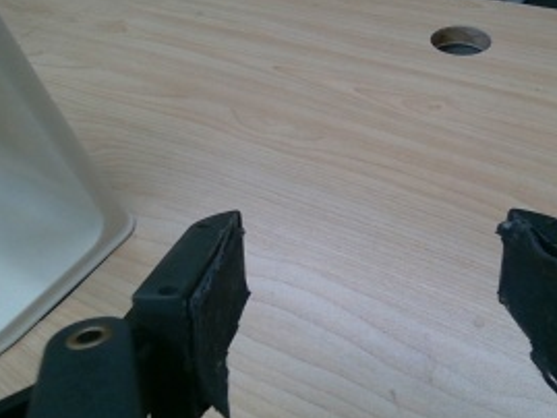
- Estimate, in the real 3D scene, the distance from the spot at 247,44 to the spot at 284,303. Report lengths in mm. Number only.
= 267
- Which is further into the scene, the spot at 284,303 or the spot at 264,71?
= spot at 264,71
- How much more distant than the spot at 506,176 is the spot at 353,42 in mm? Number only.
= 129
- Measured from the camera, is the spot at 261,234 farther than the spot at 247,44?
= Nope
